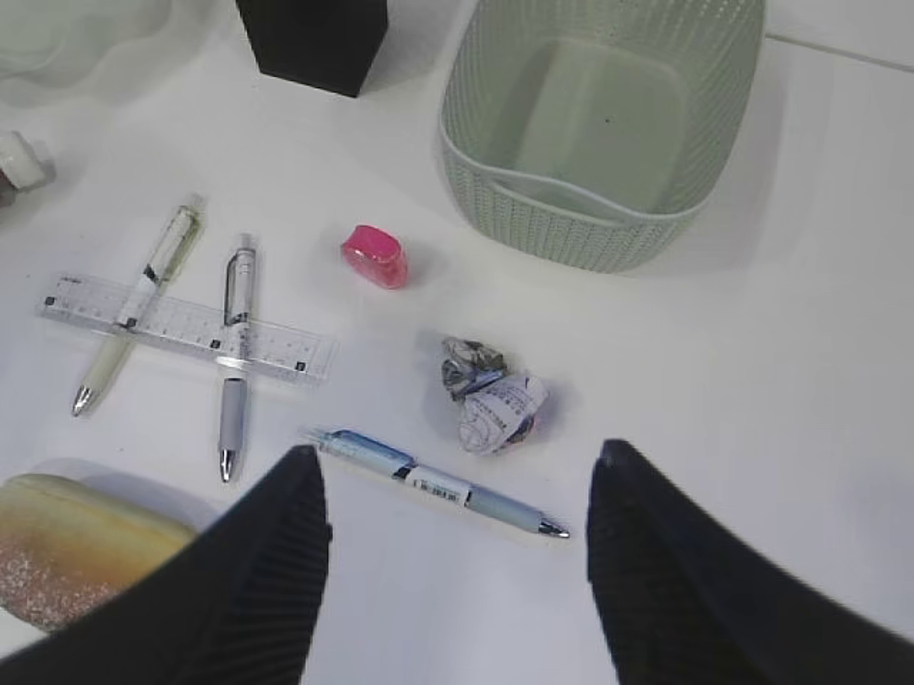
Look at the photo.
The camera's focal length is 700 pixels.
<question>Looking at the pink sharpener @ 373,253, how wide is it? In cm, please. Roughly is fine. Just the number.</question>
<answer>4</answer>
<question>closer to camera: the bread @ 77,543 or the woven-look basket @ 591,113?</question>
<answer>bread</answer>
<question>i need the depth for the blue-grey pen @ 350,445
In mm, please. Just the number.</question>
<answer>375</answer>
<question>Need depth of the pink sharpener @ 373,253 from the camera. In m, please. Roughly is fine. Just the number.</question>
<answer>0.39</answer>
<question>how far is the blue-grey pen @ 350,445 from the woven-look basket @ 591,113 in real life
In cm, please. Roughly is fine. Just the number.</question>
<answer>27</answer>
